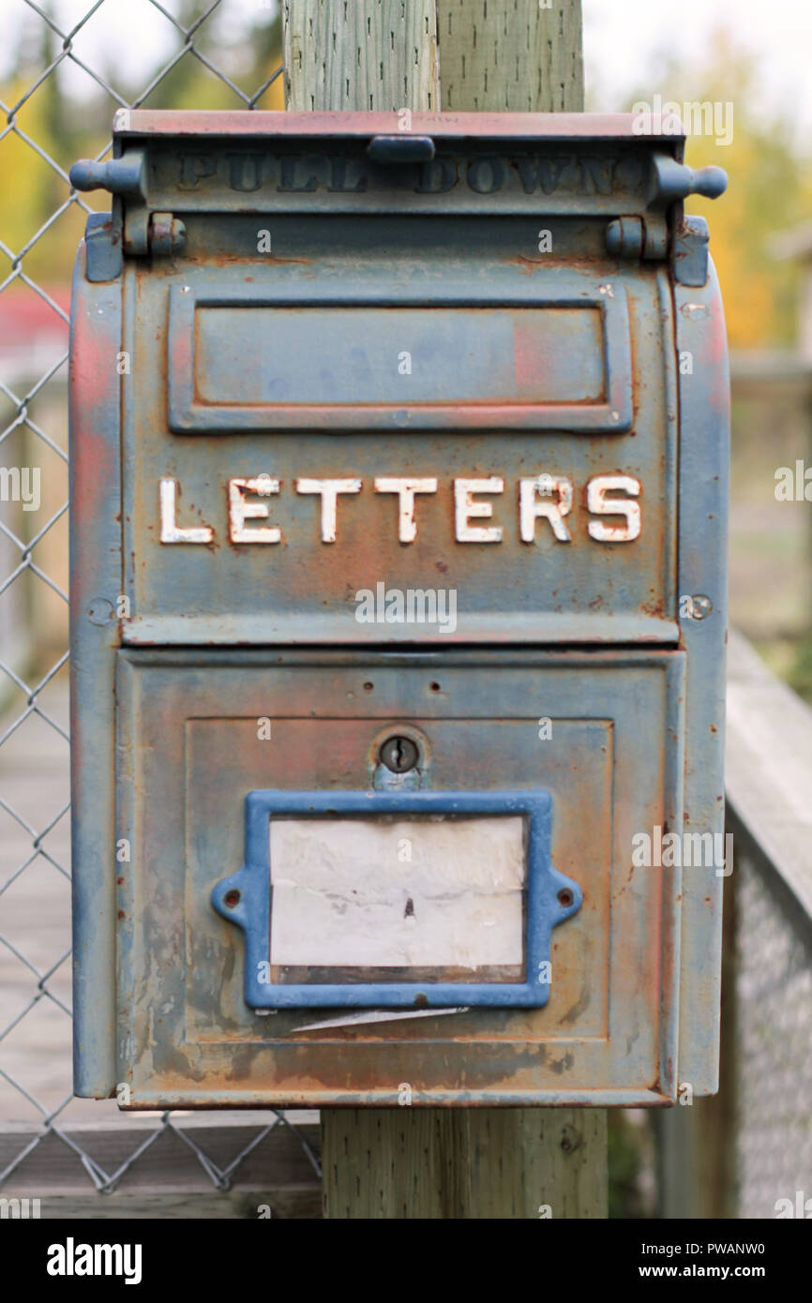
Give me a length estimate for the white paper label at pixel x=398, y=891. (Unit: cm) Leave out the unit.
11.2

To pick up the mailbox lid at pixel x=395, y=381, how wide is it across (cm)? Leave out the unit.
25.0

real length of the blue label holder frame at pixel x=258, y=905 (cm)? Leave out the unit.
16.7

Give your best guess for how wide the rusty mailbox body at pixel x=400, y=611 is. (Unit: cm) Leave out the unit.
28.9

Looking at the mailbox door panel at pixel x=340, y=752, how wide is it (cm)? Leave out the unit.
25.2

how long is the rusty mailbox body at pixel x=400, y=611
(Unit: cm) Leave out the unit.
44.0

